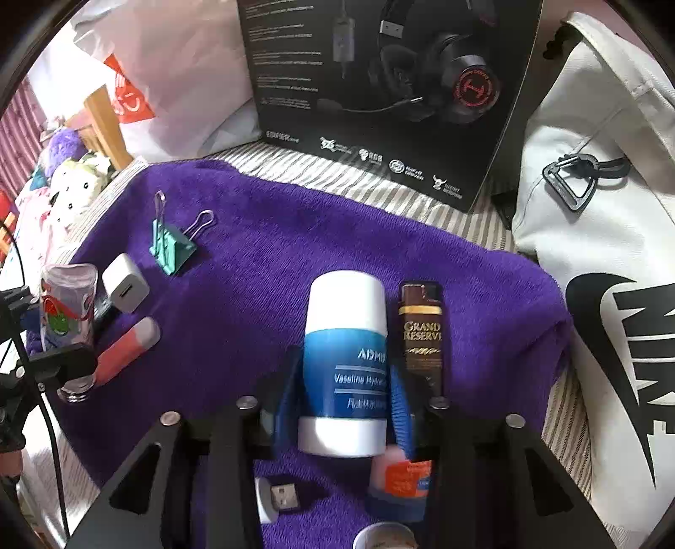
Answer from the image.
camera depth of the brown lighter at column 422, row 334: 123mm
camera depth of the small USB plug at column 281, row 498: 84mm
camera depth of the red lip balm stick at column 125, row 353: 117mm
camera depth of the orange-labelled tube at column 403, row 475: 84mm
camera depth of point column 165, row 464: 45mm
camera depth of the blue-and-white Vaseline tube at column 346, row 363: 93mm
